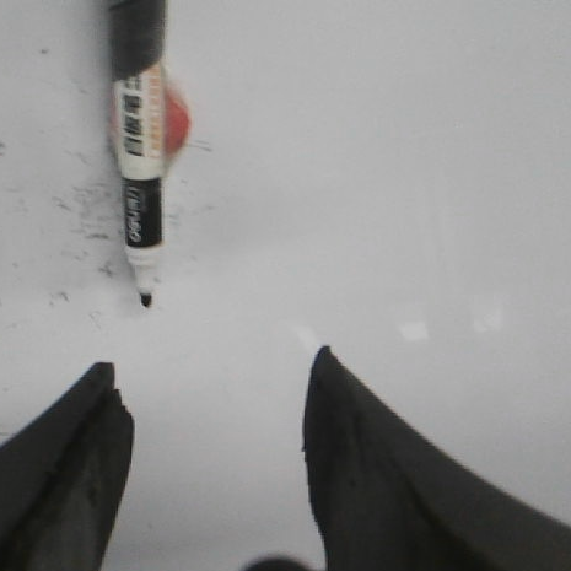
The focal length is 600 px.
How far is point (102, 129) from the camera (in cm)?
23.0
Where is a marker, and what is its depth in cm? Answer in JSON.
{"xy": [138, 21], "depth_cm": 18.9}
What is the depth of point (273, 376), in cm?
29.1
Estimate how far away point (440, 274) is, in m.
0.270
